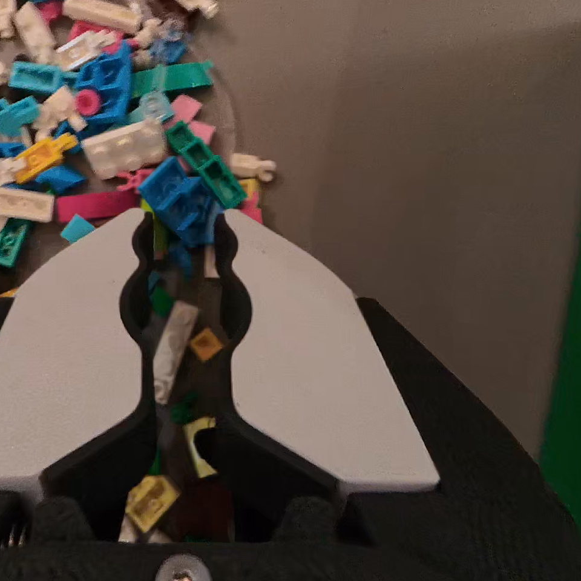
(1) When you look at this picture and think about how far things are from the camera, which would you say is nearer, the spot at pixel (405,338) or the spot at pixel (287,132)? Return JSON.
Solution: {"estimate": "spot at pixel (405,338)"}
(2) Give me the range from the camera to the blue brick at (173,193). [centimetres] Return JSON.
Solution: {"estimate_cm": 14.2}
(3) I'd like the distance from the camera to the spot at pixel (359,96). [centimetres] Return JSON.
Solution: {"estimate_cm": 16.5}
